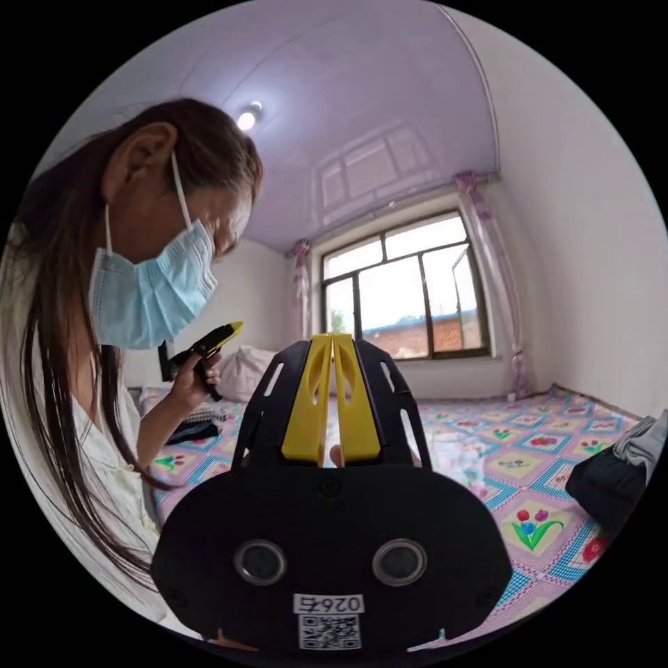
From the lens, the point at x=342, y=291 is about 2799 mm away.
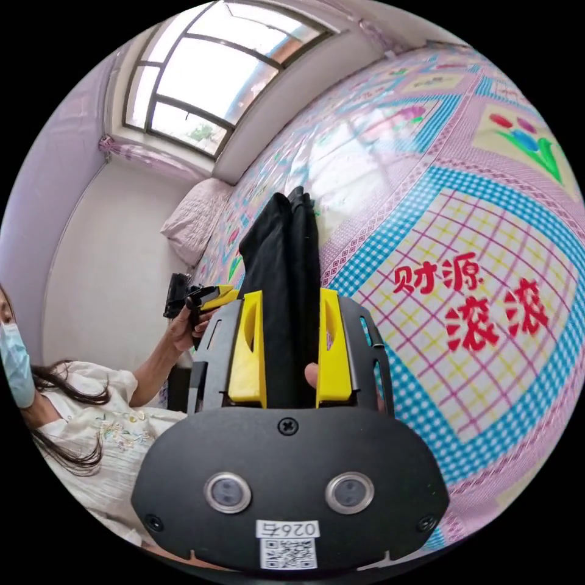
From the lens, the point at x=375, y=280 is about 189 mm away.
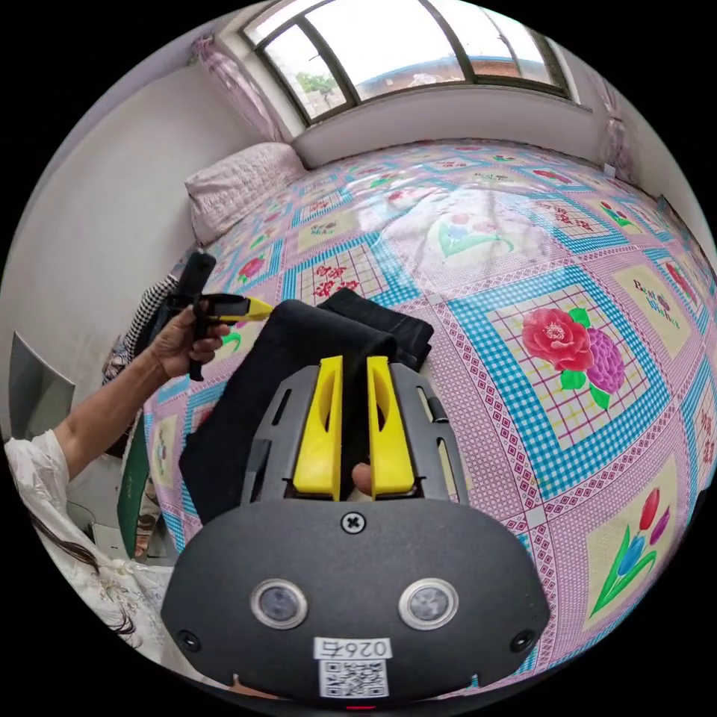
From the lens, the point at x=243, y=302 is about 237 mm away.
